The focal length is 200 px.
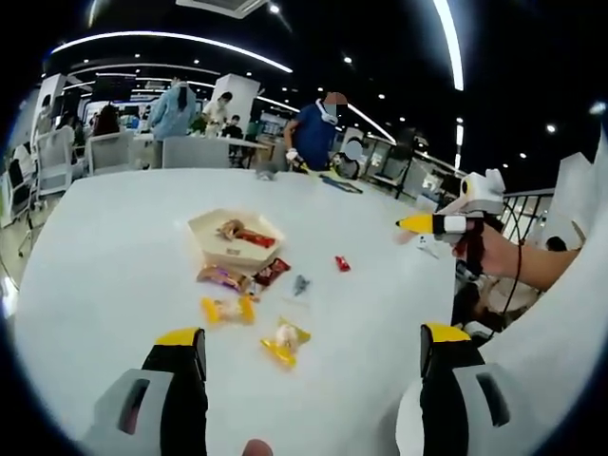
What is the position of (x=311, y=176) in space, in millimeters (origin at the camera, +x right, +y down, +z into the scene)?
(16, -442, 1478)

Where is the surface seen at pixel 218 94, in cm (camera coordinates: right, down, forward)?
(-260.8, -402.0, 430.1)

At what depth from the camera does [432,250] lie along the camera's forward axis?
2.621 feet

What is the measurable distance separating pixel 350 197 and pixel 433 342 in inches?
46.62

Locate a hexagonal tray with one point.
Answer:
(217, 249)

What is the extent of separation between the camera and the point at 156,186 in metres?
0.559

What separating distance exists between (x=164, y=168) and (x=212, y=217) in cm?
62.8

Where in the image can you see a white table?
[114, 275]

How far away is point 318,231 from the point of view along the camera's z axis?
2.010 feet

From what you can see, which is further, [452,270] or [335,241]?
[452,270]

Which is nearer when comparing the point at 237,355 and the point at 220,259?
the point at 237,355

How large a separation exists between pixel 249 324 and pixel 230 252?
6.65 inches

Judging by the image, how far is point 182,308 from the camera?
9.20 inches

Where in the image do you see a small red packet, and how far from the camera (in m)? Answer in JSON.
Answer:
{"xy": [342, 263], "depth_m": 0.465}

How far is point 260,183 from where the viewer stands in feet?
2.991

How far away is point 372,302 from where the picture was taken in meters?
0.376

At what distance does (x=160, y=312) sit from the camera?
0.210 metres

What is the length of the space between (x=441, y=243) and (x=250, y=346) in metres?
1.098

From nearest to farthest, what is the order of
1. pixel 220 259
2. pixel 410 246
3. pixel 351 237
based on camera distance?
pixel 220 259 < pixel 351 237 < pixel 410 246

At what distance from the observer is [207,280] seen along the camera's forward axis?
300mm

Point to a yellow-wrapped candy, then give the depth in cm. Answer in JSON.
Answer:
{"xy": [227, 309], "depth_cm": 24.1}
